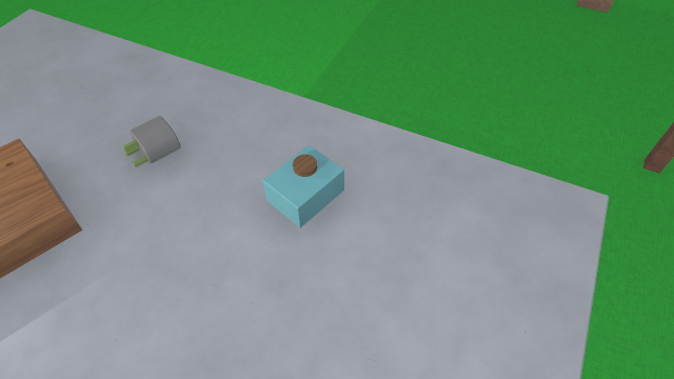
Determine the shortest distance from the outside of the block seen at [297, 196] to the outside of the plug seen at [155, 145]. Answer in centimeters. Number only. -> 12.9
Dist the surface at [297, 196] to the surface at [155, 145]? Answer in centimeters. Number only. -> 18.3
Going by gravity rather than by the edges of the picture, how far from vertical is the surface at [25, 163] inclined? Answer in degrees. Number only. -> 89
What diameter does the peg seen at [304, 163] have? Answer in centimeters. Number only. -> 2.5
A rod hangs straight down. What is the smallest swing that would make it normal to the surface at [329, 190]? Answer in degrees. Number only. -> 89
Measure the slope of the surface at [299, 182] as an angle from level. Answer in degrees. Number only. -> 1
